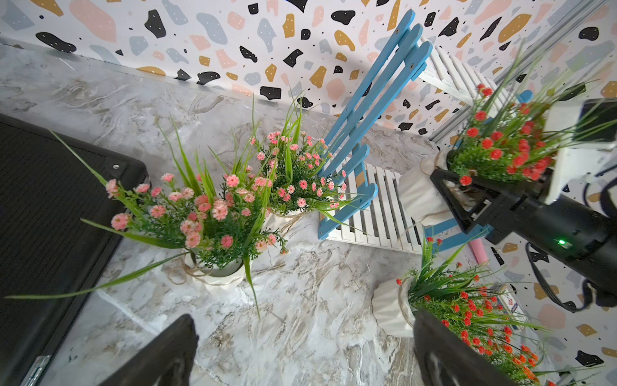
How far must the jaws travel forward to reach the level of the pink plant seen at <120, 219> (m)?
0.062
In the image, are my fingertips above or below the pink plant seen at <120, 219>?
below
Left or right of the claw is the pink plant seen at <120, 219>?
left
